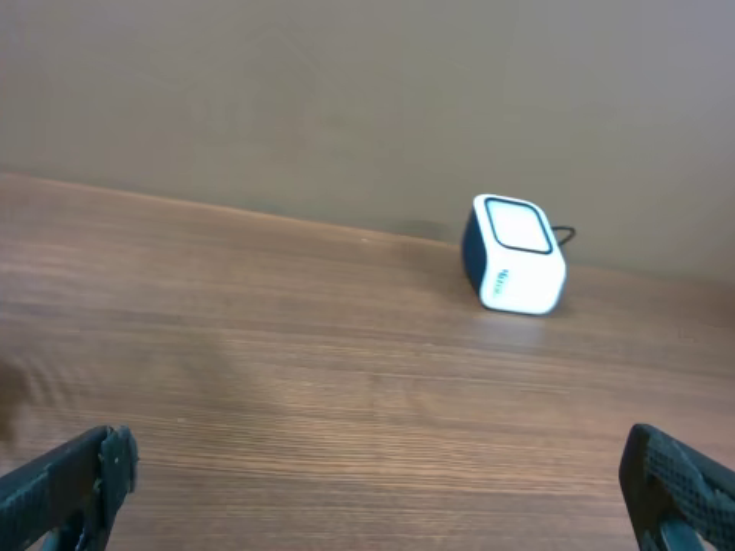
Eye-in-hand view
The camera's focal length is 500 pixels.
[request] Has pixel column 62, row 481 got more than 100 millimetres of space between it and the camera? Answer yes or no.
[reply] No
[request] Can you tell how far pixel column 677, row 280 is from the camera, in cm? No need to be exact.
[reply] 75
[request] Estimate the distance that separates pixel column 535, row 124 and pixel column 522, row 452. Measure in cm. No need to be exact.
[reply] 42
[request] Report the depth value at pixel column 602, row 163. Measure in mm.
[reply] 650
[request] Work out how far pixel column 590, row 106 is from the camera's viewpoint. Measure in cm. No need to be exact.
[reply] 61
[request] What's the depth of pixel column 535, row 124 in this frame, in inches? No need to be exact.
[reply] 24
